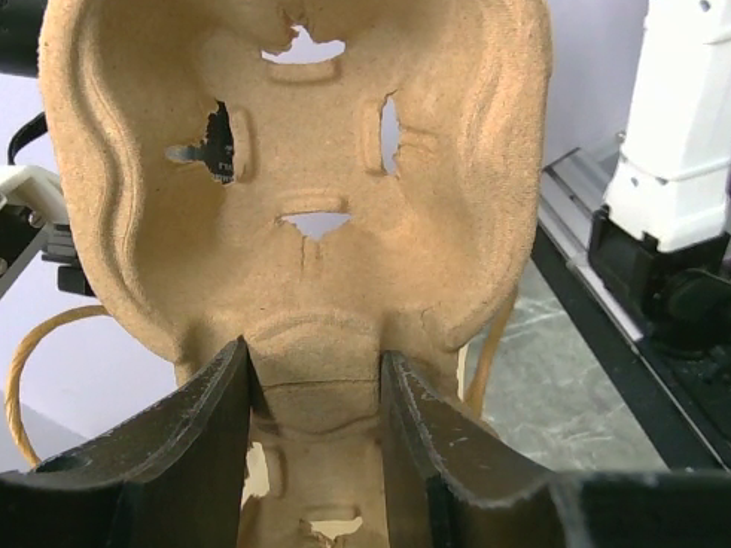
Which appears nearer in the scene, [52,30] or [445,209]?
[52,30]

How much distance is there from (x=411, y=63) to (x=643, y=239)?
31.8 centimetres

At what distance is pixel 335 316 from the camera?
139 millimetres

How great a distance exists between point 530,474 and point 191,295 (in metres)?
0.09

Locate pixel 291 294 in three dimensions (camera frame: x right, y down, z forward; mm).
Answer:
(-19, 5, 144)

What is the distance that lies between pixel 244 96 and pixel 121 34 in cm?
3.4

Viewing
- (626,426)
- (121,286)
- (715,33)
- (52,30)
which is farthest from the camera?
(626,426)

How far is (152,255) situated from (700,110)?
1.074ft

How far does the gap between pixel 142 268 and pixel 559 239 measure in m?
0.58

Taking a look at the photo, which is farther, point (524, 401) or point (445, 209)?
point (524, 401)

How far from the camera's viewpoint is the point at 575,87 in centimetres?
66.2

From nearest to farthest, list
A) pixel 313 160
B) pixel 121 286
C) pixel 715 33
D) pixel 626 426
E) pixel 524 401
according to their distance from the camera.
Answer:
pixel 121 286 < pixel 313 160 < pixel 715 33 < pixel 626 426 < pixel 524 401

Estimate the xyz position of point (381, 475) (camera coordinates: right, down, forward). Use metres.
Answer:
(0.004, 0.054, 0.155)

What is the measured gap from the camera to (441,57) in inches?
5.13

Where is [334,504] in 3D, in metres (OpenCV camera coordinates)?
(-0.009, 0.063, 0.157)

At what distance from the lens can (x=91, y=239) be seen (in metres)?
0.12

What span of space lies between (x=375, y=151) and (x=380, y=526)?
100mm

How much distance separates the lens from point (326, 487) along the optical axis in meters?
0.16

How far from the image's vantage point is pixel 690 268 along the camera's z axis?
0.41m

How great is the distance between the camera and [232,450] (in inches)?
4.59

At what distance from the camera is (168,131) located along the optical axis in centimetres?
13.3

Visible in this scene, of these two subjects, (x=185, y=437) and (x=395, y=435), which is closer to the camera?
(x=185, y=437)

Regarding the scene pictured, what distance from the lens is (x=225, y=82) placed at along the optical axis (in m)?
0.14
